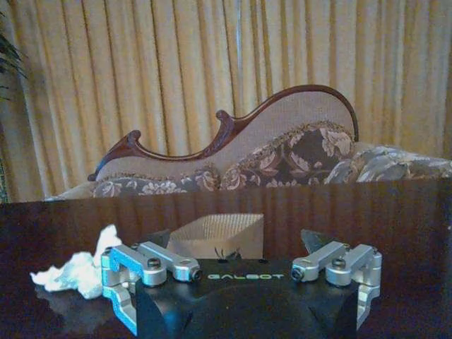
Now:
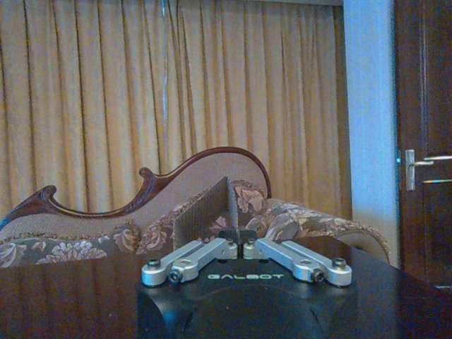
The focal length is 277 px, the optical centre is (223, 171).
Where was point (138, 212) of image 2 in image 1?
[217, 155]
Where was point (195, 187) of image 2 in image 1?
[275, 129]
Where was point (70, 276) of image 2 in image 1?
[175, 206]
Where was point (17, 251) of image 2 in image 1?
[114, 188]
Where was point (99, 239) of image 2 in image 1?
[182, 181]
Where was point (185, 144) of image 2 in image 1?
[260, 85]
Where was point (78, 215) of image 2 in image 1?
[161, 158]
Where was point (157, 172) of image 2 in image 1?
[232, 115]
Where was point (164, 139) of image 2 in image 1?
[238, 81]
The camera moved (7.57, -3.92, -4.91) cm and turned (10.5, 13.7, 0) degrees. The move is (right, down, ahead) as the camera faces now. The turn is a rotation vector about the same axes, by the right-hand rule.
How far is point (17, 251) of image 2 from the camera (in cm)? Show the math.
In image 1: (114, 188)
Lens distortion: small
Corrected for the turn = (114, 188) rotated by (-10.5, -13.7, 0) degrees = (22, 247)
Disparity in x = 22 - 17 = 5 px, too small to triangulate
Depth ≈ 133.2 cm
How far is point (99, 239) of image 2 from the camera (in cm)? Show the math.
In image 1: (182, 181)
Lens distortion: small
Corrected for the turn = (182, 181) rotated by (-10.5, -13.7, 0) degrees = (108, 236)
Disparity in x = 108 - 99 = 9 px, too small to triangulate
Depth ≈ 146.3 cm
